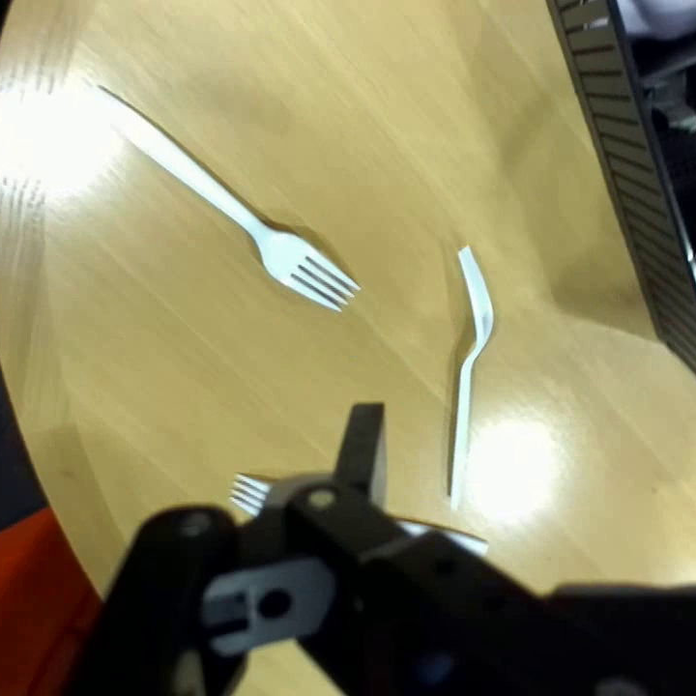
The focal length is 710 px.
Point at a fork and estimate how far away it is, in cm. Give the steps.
Position in the image: (300, 267)
Endpoints: (110, 120), (346, 303)
Size in the image = sqrt((346 - 110)**2 + (303 - 120)**2) = 299 px
Real size ~ 14.7 cm
Distance = focal length * real size / size in the image = 710 * 14.7 / 299 = 34.9 cm
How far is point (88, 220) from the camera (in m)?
0.363
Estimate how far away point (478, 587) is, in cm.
8.8
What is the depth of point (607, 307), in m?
0.414
